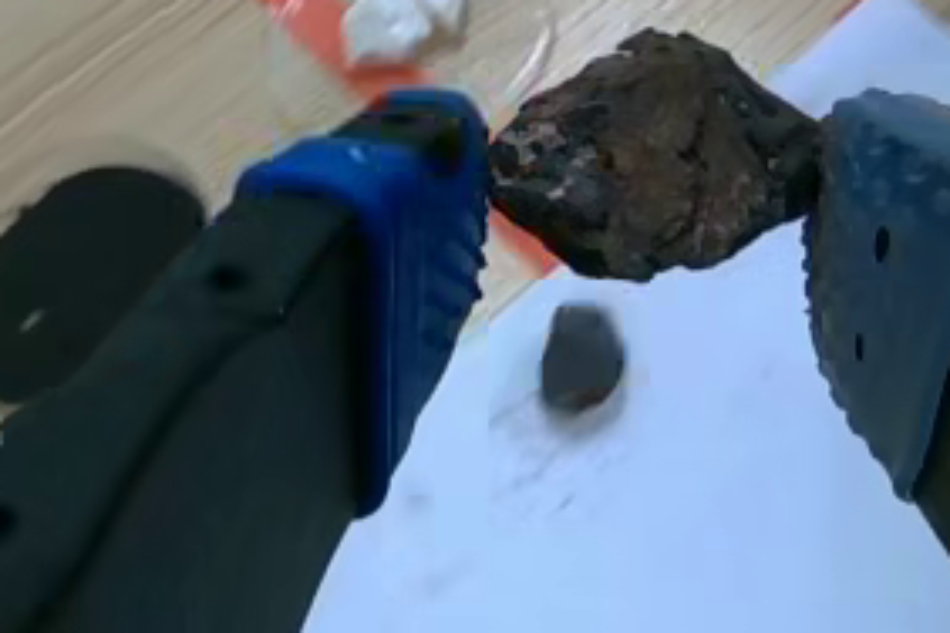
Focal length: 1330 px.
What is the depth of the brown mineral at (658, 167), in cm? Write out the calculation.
True span ≈ 2.6 cm
Edges: (594, 62), (716, 263)
Span in pixels = √((716 − 594)² + (263 − 62)²) = 235 px
Distance from the camera = focal length × true span ÷ span in pixels = 1330 × 2.6 ÷ 235 = 14.7 cm
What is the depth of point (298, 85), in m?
0.411
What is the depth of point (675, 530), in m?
0.313
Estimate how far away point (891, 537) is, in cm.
30.3
